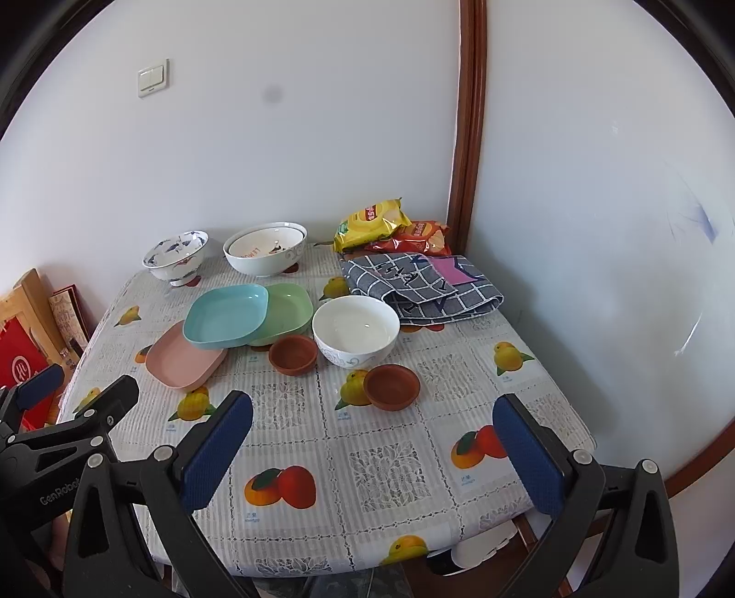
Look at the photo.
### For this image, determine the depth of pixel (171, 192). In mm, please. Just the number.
547

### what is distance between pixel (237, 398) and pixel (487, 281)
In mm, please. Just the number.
512

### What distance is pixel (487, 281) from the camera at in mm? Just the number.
519

